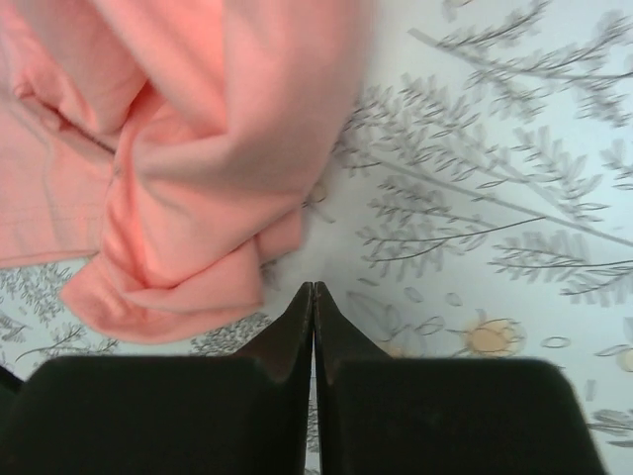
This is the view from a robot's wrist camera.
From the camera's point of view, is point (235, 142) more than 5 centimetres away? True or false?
true
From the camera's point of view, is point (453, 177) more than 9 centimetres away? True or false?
true
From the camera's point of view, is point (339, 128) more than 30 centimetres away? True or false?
false
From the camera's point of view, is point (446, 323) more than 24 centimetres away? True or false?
false
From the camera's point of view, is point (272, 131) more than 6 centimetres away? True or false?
true
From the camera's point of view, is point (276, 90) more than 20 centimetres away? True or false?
false
